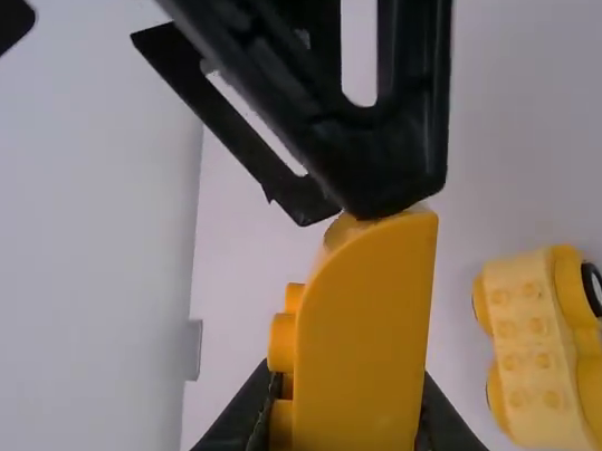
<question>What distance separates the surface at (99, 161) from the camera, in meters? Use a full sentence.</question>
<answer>The camera is separated from the surface at (99, 161) by 0.52m.</answer>
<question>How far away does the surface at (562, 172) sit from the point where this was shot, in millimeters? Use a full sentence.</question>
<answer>Relative to the camera, the surface at (562, 172) sits at a depth of 238mm.</answer>
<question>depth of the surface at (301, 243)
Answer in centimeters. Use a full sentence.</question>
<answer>Along the camera's viewing axis, the surface at (301, 243) is 40cm out.</answer>
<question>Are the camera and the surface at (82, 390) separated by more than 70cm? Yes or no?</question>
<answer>No.</answer>
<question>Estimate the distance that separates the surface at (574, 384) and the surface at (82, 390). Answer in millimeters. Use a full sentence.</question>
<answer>Taking depth into account, the surface at (574, 384) and the surface at (82, 390) are 444mm apart.</answer>
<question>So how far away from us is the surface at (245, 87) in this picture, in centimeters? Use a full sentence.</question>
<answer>The surface at (245, 87) is at a depth of 6cm.</answer>
